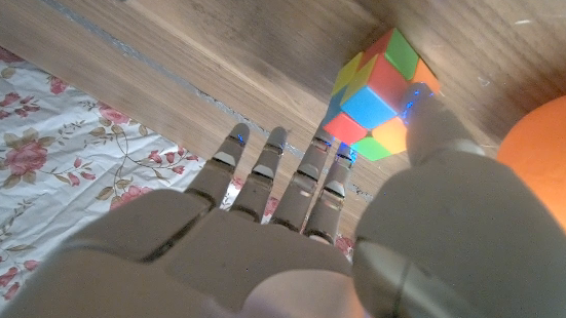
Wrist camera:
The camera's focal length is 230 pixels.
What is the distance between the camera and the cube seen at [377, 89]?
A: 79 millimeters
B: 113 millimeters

B

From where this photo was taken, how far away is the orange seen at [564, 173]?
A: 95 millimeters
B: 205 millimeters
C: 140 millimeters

A

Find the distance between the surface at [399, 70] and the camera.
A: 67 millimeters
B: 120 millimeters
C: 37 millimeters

B

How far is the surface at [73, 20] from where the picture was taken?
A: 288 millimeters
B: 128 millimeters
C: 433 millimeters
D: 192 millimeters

A

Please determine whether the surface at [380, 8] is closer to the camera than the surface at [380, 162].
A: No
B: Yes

B

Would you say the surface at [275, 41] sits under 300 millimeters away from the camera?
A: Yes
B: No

A

